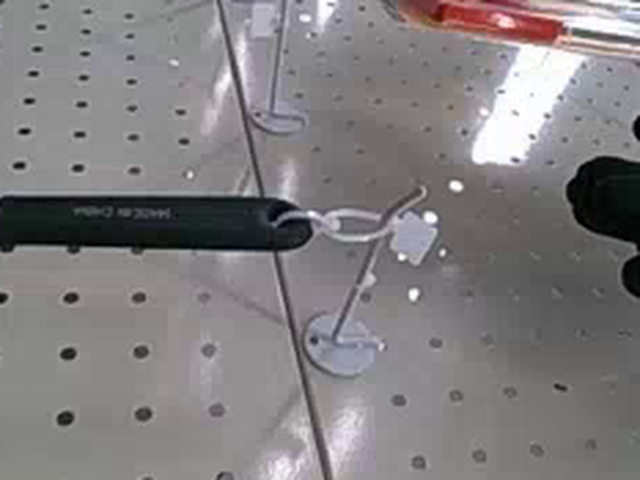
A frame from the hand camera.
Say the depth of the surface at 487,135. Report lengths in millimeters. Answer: Roughly 443 millimeters from the viewpoint.
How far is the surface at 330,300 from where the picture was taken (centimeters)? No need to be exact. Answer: Roughly 29 centimeters.
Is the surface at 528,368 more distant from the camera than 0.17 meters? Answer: yes
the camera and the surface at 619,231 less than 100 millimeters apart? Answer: no
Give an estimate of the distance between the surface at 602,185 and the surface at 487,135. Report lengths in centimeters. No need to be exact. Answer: Somewhere around 20 centimeters.
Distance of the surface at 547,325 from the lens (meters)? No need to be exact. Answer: 0.32 meters from the camera.
